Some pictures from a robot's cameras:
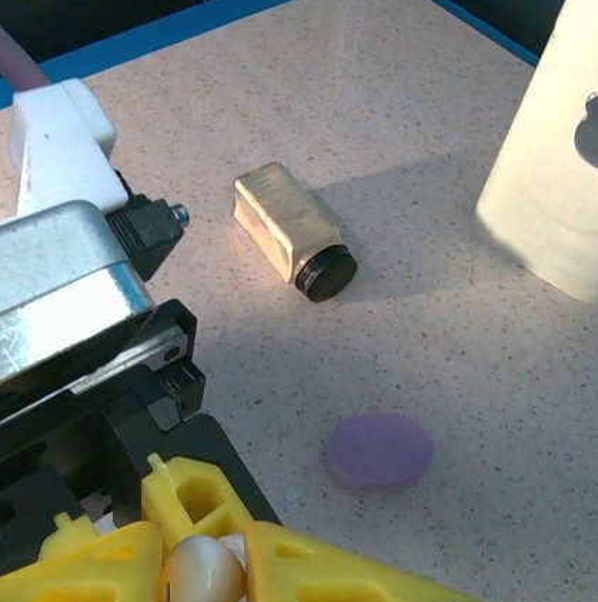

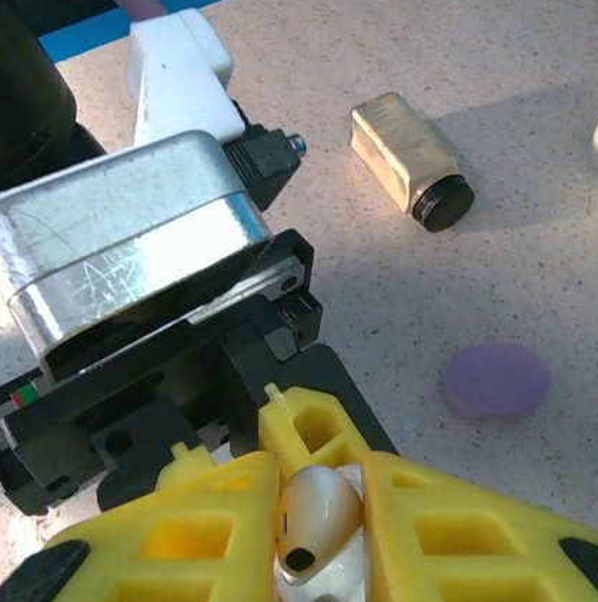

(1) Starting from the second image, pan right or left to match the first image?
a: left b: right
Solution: b
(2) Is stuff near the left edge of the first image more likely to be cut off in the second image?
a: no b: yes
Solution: a
